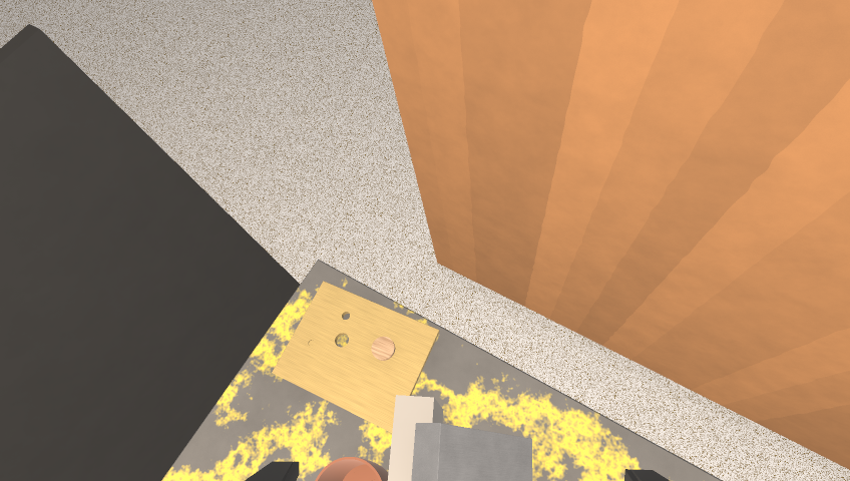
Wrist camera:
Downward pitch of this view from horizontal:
64 degrees
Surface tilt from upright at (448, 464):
35 degrees
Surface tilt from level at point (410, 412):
0 degrees
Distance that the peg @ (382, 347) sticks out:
0.007m
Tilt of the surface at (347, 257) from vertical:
90 degrees
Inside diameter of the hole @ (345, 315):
0.012m
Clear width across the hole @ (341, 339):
0.020m
